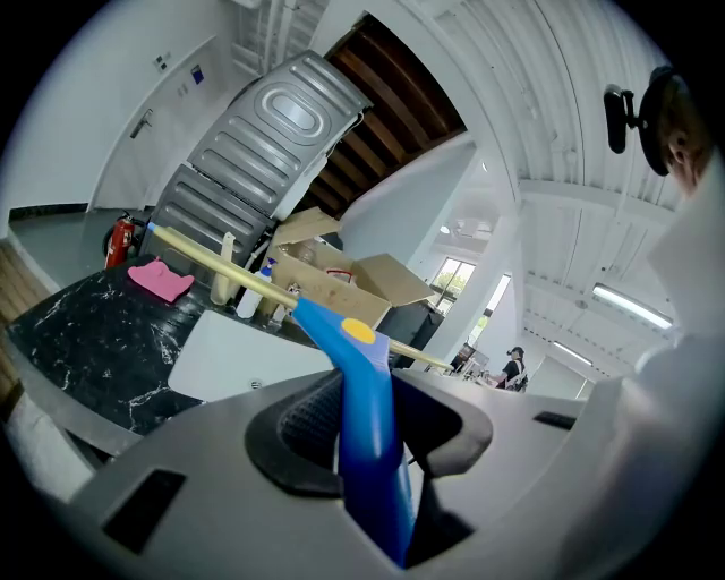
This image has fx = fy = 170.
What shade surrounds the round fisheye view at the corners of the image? Black
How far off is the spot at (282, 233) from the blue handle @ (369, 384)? 71.5 centimetres.
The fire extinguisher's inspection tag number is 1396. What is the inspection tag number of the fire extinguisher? 1396
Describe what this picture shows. A fisheye view shows a gripper holding a blue and yellow tool near a black marbled countertop with a white basin, a pink cloth and an open cardboard box, inside a large white room.
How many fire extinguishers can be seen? There is one fire extinguisher.
